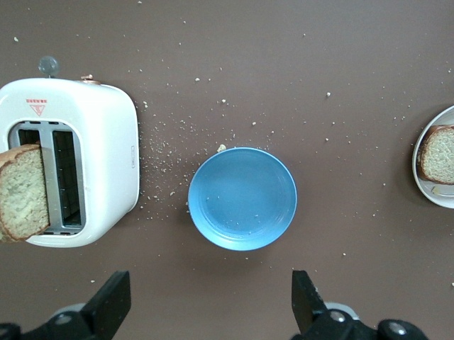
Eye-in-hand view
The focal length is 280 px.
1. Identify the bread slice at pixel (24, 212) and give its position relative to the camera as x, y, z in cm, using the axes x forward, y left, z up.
(32.4, 24.4, -4.7)
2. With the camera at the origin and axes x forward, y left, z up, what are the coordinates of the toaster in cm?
(33.0, 17.7, 6.2)
